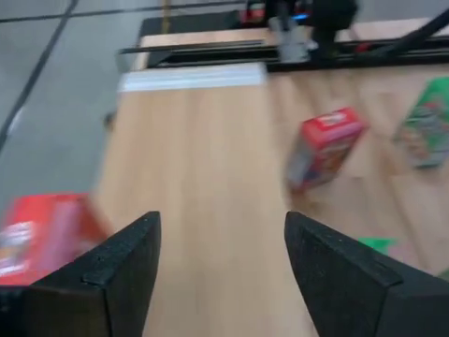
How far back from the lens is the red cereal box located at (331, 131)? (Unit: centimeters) 37.0 centimeters.
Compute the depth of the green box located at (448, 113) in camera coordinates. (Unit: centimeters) 40.0 centimeters.
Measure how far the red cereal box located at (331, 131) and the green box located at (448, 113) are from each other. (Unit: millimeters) 176 millimeters.
